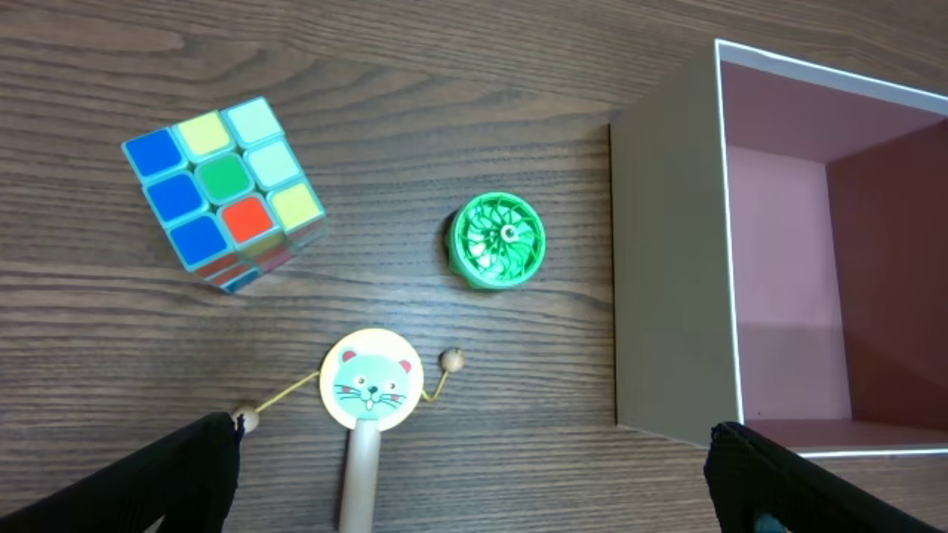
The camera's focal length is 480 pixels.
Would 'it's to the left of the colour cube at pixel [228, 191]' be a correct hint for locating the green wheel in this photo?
no

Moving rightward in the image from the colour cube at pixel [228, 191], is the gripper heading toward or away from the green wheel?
toward

